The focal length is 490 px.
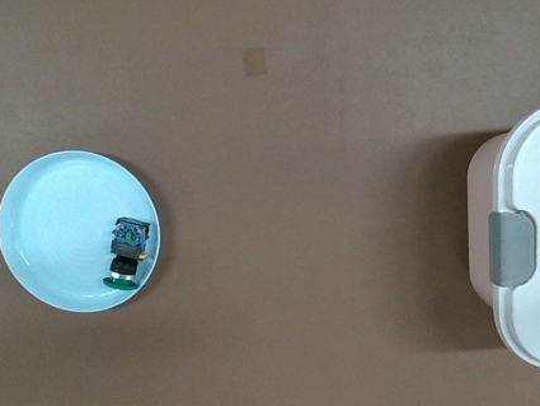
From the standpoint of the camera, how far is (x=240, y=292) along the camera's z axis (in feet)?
1.897

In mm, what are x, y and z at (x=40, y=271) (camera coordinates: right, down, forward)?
(-273, 82, 576)

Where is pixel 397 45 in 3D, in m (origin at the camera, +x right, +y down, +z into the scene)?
(0.138, -0.171, 0.554)

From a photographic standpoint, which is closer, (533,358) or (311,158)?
(533,358)

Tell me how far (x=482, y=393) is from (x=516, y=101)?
34.8cm

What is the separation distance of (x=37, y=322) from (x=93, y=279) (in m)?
0.092

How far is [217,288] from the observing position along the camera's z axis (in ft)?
1.896

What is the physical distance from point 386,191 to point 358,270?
9.7cm

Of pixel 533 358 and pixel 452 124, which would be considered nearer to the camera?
pixel 533 358

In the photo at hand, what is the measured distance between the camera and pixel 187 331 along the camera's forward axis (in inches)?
22.95

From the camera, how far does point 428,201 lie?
0.568 m

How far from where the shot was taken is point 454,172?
56.5 centimetres

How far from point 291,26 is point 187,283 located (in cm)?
31.1

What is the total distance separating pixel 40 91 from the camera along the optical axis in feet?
1.836

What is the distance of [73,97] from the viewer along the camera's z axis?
560 mm

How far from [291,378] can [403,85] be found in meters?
0.365

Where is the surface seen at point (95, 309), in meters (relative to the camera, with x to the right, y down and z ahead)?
(-0.201, 0.123, 0.558)

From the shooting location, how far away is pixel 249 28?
1.814ft

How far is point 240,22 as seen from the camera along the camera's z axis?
55.3 centimetres

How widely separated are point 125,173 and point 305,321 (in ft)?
0.886
